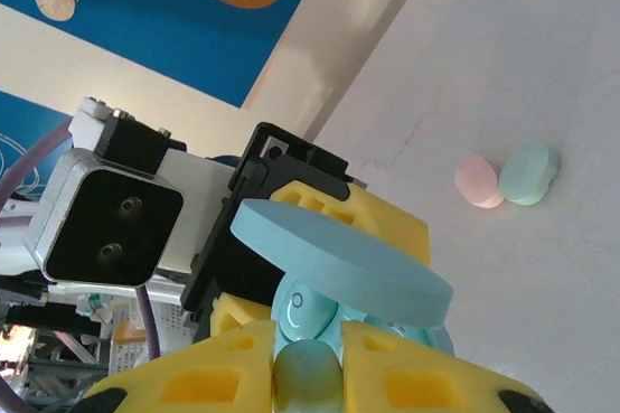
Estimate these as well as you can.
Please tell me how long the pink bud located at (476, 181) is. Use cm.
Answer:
5.7 centimeters
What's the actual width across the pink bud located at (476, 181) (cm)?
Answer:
4.0 centimeters
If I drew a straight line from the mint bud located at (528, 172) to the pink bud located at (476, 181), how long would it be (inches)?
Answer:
2.1 inches
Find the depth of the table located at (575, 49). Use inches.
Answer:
16.6 inches
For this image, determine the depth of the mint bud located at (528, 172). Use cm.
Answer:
39.7 centimeters
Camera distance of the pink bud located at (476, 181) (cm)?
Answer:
43.9 centimeters
